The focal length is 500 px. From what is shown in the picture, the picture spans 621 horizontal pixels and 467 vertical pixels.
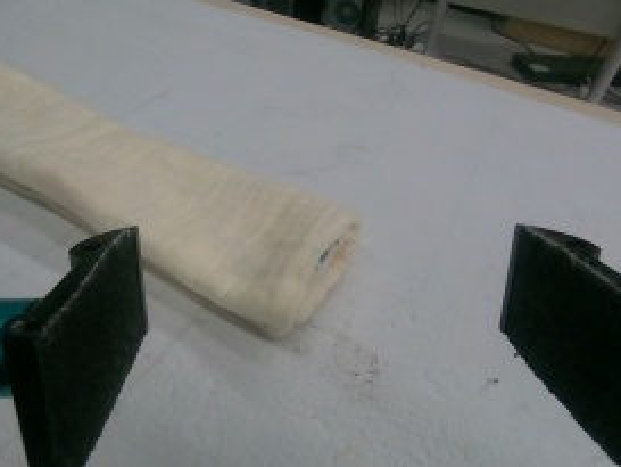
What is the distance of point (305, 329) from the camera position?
0.203 metres

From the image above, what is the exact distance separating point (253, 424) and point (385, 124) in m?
0.228

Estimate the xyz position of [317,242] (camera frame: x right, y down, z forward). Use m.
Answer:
(0.002, 0.004, 0.199)

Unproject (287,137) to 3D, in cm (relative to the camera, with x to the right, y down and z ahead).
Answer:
(-1.5, -5.9, 30.9)

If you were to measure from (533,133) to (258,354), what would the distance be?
0.262 meters

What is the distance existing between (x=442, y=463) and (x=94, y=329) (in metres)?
0.137

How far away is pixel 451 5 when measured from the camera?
2.600m

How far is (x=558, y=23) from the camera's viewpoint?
1671 millimetres

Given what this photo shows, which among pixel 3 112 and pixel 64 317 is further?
pixel 3 112

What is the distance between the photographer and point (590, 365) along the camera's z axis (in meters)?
0.082

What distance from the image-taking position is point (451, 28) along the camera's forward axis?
2419mm

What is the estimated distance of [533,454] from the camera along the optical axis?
0.177 metres

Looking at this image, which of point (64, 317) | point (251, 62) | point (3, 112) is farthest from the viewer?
point (251, 62)

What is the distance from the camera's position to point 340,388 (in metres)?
0.186

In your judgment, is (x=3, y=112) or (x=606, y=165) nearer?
(x=3, y=112)

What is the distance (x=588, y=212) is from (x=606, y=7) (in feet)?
5.447

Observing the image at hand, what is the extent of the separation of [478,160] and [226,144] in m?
0.157

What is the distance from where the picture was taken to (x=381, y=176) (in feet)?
0.954

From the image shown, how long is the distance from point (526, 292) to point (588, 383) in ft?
0.069

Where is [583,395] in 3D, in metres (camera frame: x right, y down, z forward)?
(0.044, 0.026, 0.084)

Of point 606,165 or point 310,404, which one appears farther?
point 606,165

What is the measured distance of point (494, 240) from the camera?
0.857ft

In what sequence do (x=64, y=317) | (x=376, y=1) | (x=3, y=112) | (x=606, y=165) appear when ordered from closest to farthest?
1. (x=64, y=317)
2. (x=3, y=112)
3. (x=606, y=165)
4. (x=376, y=1)
